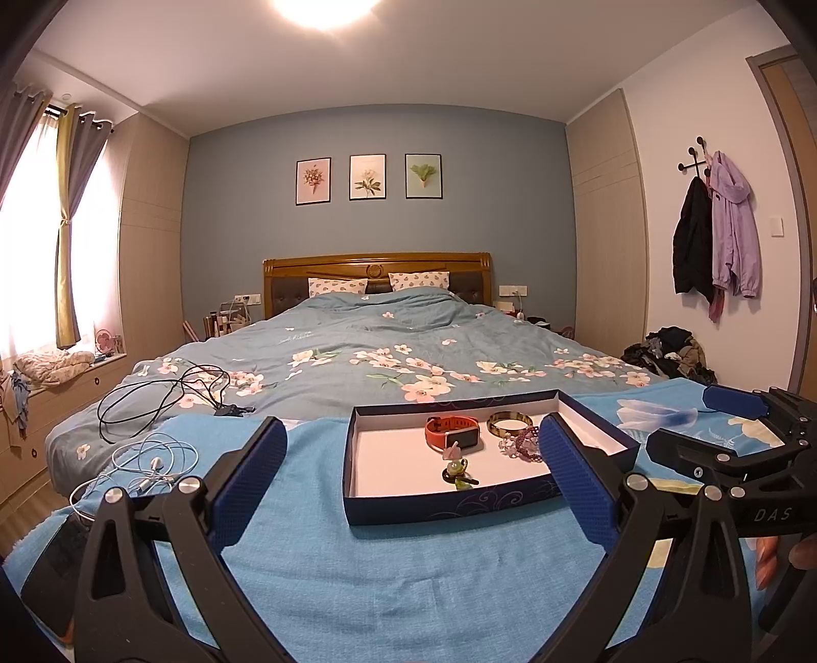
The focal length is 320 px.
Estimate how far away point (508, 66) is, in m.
1.555
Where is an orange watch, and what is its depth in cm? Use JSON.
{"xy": [452, 433], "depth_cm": 33.3}
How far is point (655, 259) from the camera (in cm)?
155.1
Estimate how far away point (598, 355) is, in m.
1.016
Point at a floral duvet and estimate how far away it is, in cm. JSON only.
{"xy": [330, 374], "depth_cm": 72.1}
